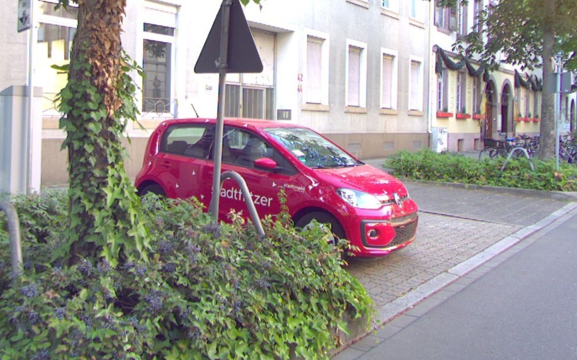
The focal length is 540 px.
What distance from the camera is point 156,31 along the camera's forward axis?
36.2 ft

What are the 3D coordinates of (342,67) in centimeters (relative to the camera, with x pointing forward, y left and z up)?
(1725, -164, 341)

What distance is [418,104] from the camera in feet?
75.0

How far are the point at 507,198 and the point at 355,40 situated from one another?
26.6ft

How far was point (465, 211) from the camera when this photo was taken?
974cm

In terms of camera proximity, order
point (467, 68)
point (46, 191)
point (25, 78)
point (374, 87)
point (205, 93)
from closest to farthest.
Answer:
1. point (46, 191)
2. point (205, 93)
3. point (374, 87)
4. point (467, 68)
5. point (25, 78)

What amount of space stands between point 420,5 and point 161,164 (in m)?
18.4

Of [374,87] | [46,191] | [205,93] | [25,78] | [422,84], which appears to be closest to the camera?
[46,191]

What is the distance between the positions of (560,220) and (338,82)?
8867 millimetres

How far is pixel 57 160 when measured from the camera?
9155 millimetres

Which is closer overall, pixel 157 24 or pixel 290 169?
pixel 290 169

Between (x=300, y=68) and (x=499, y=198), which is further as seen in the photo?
(x=300, y=68)

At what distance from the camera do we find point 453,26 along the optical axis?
2503 cm

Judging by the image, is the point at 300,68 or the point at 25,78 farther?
the point at 25,78

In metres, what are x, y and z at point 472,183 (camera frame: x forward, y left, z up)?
(13.06, -4.01, -0.03)

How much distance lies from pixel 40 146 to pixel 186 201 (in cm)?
383

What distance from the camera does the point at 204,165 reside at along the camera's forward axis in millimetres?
6470

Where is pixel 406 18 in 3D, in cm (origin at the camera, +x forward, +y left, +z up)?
(2102, -437, 591)

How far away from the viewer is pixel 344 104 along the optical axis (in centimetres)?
1757

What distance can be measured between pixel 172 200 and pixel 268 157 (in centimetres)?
161

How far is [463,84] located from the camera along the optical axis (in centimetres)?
2730

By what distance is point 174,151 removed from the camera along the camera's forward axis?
22.4 ft

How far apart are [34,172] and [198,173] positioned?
3.95 m
